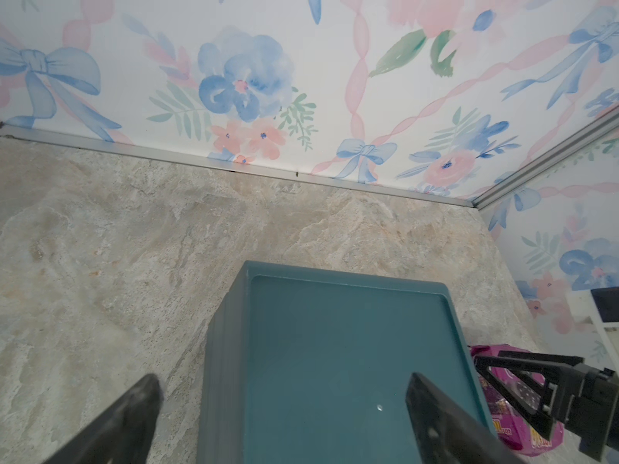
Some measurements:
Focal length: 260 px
Query: How much do the fingers need to go left or right to get in line with the teal drawer box seen at (320, 342)?
Result: right 2.4 cm
Query: What's the approach distance from the fingertips to the teal drawer box seen at (320, 342)?
Result: 6.9 cm
